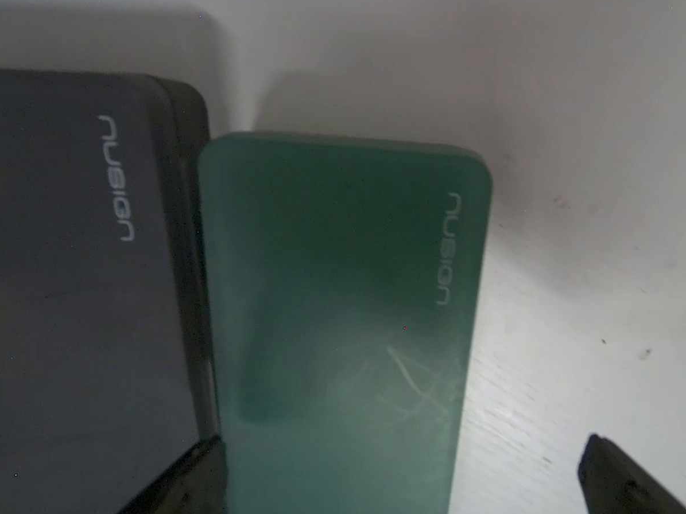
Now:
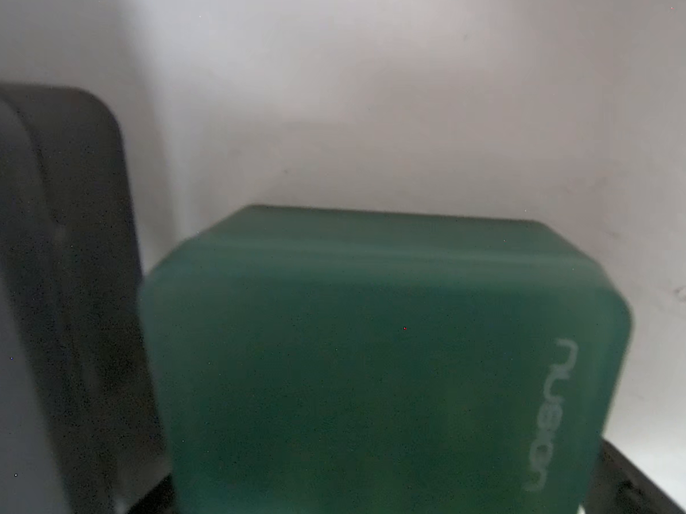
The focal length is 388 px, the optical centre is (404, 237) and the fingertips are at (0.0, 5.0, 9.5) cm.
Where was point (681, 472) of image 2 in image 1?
[574, 349]
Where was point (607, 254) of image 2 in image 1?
[505, 173]
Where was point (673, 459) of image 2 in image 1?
[566, 337]
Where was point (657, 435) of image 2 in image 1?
[554, 317]
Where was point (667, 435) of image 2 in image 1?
[562, 317]
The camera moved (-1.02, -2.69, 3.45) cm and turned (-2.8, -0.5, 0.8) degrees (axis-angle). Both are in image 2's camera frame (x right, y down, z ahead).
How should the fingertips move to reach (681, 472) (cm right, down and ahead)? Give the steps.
In image 1: (574, 349)
Lens distortion: small
Without the rotation = (574, 349) rotated by (2.8, 0.5, -0.8) degrees = (577, 327)
Disparity in y = 327 − 472 = -145 px
Pixels from centre = 327 − 237 = 90 px
Depth = (focal length × move down − pixels from centre × move ahead) / disparity = (388 × (-2.69) − 90 × 3.45) / (-145) = (-1043.72 − 310.5) / (-145) = -1354.22 / (-145) = 9.3 cm
Right of the camera ≈ 6.7 cm
Down from the camera ≈ 5.3 cm
From the fingertips = (right, down, depth) − fingertips = (6.7, 5.3, 9.3) − (0.0, 5.0, 9.5) = (6.7, 0.3, -0.2) cm
Between the fingers? no
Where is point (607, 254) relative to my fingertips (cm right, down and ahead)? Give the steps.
In image 1: (505, 173)
Lens distortion: small
Without the rotation = (505, 173) rotated by (2.8, 0.5, -0.8) degrees = (509, 152)
Disparity in y = 152 − 254 = -102 px
Pixels from centre = 152 − 237 = -85 px
Depth = (focal length × move down − pixels from centre × move ahead) / disparity = (388 × (-2.69) − (-85) × 3.45) / (-102) = (-1043.72 − (-293.25)) / (-102) = -750.47 / (-102) = 7.4 cm
Right of the camera = (x − centre x) × depth / focal length = (607 − 404) × 7.4 / 388 = 3.9 cm
Down from the camera = (y − centre y) × depth / focal length = (254 − 237) × 7.4 / 388 = 0.3 cm
From the fingertips = (right, down, depth) − fingertips = (3.9, 0.3, 7.4) − (0.0, 5.0, 9.5) = (3.9, -4.7, -2.1) cm
Between the fingers? no
